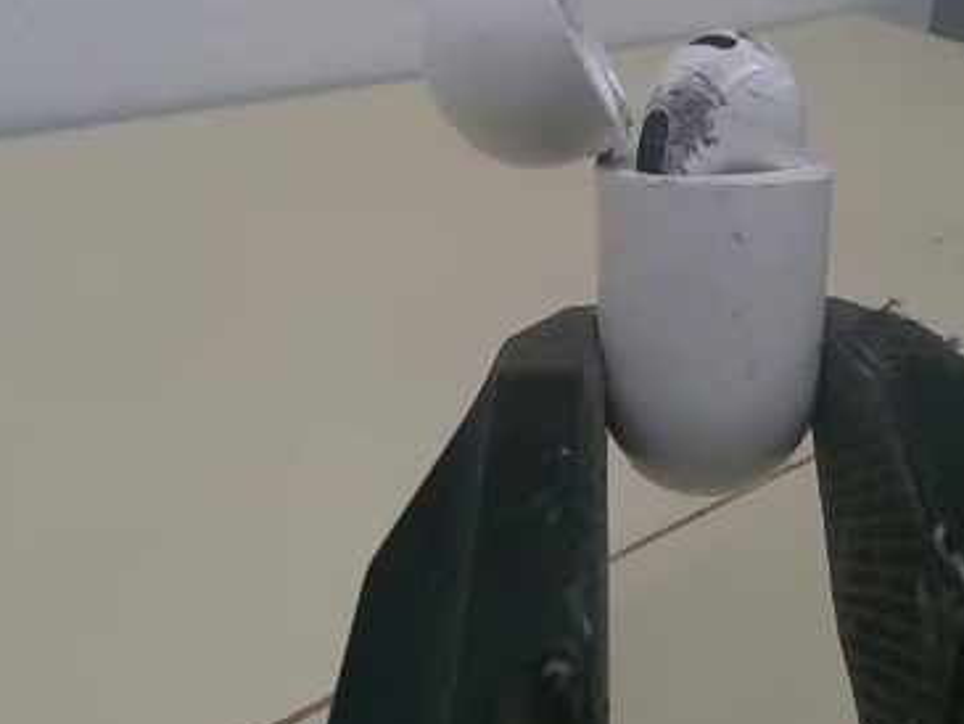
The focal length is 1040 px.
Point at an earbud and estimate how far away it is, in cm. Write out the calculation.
Pixel: (722, 114)
Opposite edges: (651, 103), (801, 103)
Span in pixels = 801 - 651 = 150 px
Real span: about 1.2 cm
Distance from the camera = focal length * real span / span in pixels = 1040 * 1.2 / 150 = 8.3 cm
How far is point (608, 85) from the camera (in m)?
0.09
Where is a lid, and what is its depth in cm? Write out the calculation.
Pixel: (529, 88)
Opposite edges: (436, 104), (583, 26)
Span in pixels = sqrt((583 - 436)^2 + (104 - 26)^2) = 166 px
Real span: about 1.4 cm
Distance from the camera = focal length * real span / span in pixels = 1040 * 1.4 / 166 = 8.8 cm
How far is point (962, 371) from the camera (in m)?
0.08
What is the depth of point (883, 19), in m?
0.85
